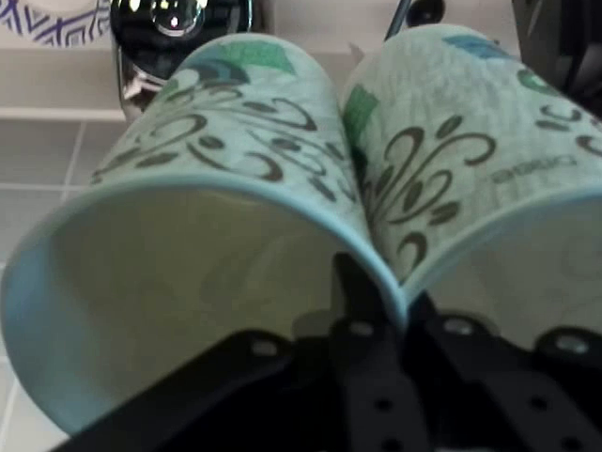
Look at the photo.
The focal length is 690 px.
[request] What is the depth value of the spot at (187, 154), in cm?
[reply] 14.1 cm.
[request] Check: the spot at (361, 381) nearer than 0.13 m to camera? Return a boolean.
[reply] true
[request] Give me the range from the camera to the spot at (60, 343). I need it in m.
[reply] The spot at (60, 343) sits about 0.169 m away.
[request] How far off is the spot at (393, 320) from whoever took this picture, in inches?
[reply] 5.5 in from the camera.
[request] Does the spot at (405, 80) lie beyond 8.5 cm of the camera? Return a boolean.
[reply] true
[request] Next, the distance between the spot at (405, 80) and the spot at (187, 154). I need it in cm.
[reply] It comes to 8.1 cm.
